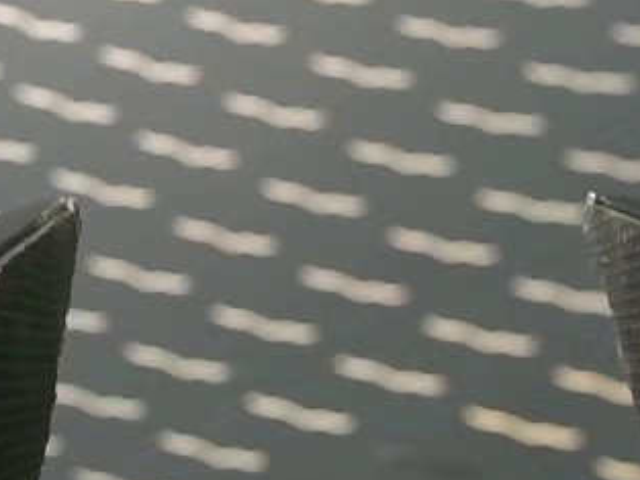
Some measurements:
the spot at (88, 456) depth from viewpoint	19.1 centimeters
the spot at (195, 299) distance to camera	18.7 centimeters
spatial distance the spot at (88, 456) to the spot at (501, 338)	9.8 centimeters
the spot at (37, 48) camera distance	18.7 centimeters
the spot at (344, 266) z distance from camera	18.6 centimeters
